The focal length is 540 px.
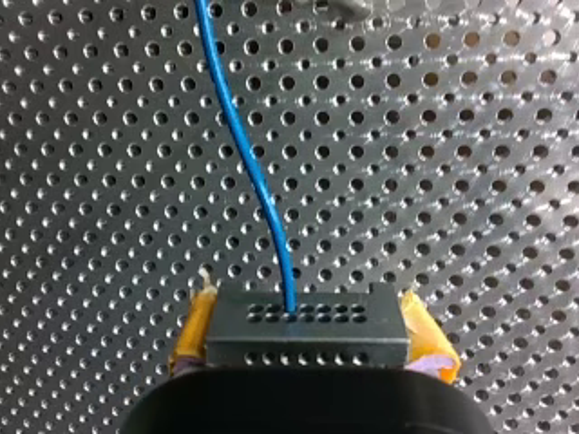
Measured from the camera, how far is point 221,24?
1.029 ft

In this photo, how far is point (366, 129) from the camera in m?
0.314

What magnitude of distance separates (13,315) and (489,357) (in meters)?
0.335

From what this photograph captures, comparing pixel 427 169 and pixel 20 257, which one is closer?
pixel 427 169

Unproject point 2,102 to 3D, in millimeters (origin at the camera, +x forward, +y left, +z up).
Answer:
(355, 183, 73)

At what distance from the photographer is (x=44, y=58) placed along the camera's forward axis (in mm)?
341

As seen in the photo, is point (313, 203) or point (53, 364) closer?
point (313, 203)

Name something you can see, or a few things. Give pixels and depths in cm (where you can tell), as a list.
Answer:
- black connector [306,320]: 11.6 cm
- blue cable [259,181]
- perforated desk [500,181]: 31.1 cm

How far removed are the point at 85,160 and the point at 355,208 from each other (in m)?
0.176

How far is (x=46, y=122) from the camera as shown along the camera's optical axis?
1.171 ft

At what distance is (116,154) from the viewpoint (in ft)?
1.149

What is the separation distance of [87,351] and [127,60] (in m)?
0.211

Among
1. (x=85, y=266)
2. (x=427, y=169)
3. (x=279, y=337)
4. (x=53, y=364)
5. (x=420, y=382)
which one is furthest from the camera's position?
(x=53, y=364)

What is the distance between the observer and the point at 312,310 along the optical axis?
4.68 inches

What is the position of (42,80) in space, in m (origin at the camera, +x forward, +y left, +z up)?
(0.345, 0.153, 0.085)

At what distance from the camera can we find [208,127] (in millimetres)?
332

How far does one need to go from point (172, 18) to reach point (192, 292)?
0.564 feet

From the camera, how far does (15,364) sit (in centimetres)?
41.7
